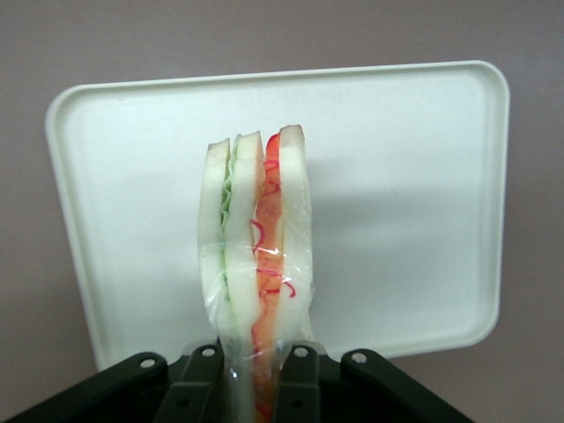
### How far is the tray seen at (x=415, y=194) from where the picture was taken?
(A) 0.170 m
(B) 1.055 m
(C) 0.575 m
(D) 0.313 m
D

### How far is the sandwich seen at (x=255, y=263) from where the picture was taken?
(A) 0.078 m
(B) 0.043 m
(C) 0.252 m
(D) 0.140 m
D

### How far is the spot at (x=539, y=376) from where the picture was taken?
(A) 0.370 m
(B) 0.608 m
A

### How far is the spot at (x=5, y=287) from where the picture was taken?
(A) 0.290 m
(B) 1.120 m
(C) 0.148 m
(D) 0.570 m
A

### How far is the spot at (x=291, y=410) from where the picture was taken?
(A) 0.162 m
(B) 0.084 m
B

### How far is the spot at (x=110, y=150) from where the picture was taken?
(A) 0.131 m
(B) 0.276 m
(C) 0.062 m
B

